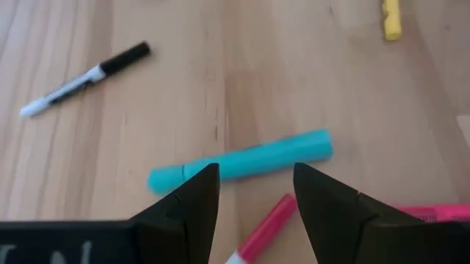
Zoomed in at the top of this image and scrolling down, which of the white marker at <137, 52> or the pink marker at <261, 237> comes into view first?
The white marker.
Should a rope on the white marker at <137, 52> be pulled leftwards to centre it in the frame?
No.
Which side of the frame, left or right, holds the white marker at <137, 52>?
Left.
From the wrist camera's view, on which side of the gripper, left or right, could another object sit without sharing the yellow marker at <393, 28>'s side?
Left.
After a quarter turn counterclockwise, is the yellow marker at <393, 28> below or above the pink marker at <261, 237>?
Above.
